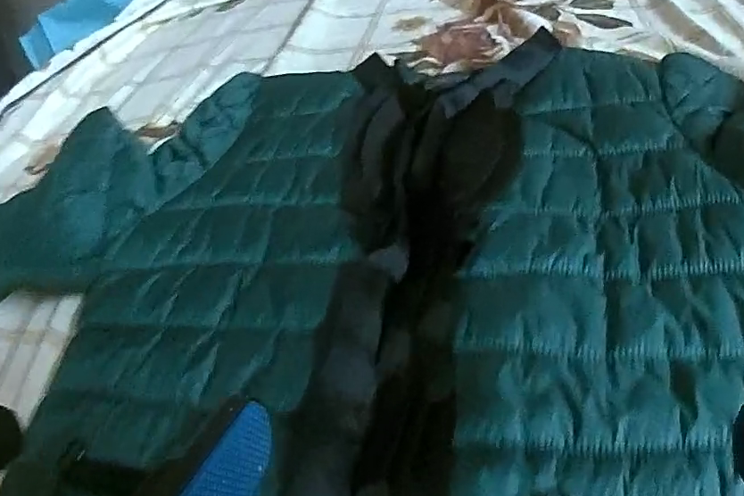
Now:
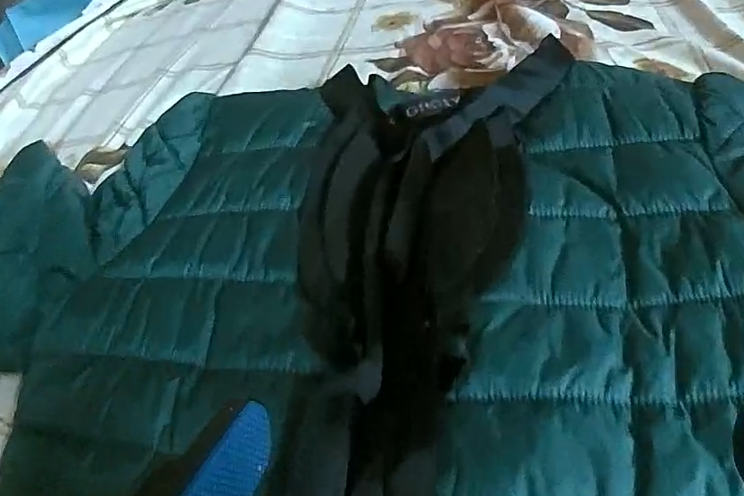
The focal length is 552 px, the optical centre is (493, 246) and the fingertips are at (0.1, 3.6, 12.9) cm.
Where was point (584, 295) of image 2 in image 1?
[567, 207]
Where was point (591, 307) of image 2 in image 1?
[572, 215]
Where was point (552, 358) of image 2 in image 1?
[541, 245]
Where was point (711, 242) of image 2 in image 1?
[667, 169]
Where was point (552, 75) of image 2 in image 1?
[544, 56]
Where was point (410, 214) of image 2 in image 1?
[430, 154]
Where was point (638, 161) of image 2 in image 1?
[611, 116]
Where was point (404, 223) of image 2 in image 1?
[425, 160]
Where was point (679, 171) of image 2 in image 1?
[643, 122]
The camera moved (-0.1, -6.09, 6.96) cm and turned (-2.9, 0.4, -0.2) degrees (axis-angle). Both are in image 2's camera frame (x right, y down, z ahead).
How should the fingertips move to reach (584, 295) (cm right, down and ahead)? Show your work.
Match in image 1: (567, 207)
Lens distortion: small
Without the rotation = (567, 207) rotated by (2.9, -0.4, 0.2) degrees = (564, 179)
Shift in y = 179 - 295 = -116 px
Pixels from centre = 179 - 246 = -67 px
Depth = (focal length * move down - pixels from centre * move ahead) / shift = (552 * (-6.09) - (-67) * 6.96) / (-116) = (-3361.68 - (-466.32)) / (-116) = -2895.36 / (-116) = 25.0 cm
Right of the camera = (x - centre x) * depth / focal length = (584 - 493) * 25.0 / 552 = 4.1 cm
Down from the camera = (y - centre y) * depth / focal length = (295 - 246) * 25.0 / 552 = 2.2 cm
From the fingertips = (right, down, depth) - fingertips = (4.1, 2.2, 25.0) - (0.1, 3.6, 12.9) = (4.0, -1.4, 12.1) cm
Between the fingers? no
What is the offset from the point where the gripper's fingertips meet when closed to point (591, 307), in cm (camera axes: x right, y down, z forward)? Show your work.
Match in image 1: (572, 215)
Lens distortion: small
Without the rotation = (572, 215) rotated by (2.9, -0.4, 0.2) degrees = (569, 187)
Shift in y = 187 - 307 = -120 px
Pixels from centre = 187 - 246 = -59 px
Depth = (focal length * move down - pixels from centre * move ahead) / shift = (552 * (-6.09) - (-59) * 6.96) / (-120) = (-3361.68 - (-410.64)) / (-120) = -2951.04 / (-120) = 24.6 cm
Right of the camera = (x - centre x) * depth / focal length = (591 - 493) * 24.6 / 552 = 4.4 cm
Down from the camera = (y - centre y) * depth / focal length = (307 - 246) * 24.6 / 552 = 2.7 cm
From the fingertips = (right, down, depth) - fingertips = (4.4, 2.7, 24.6) - (0.1, 3.6, 12.9) = (4.3, -0.9, 11.7) cm
Between the fingers? no
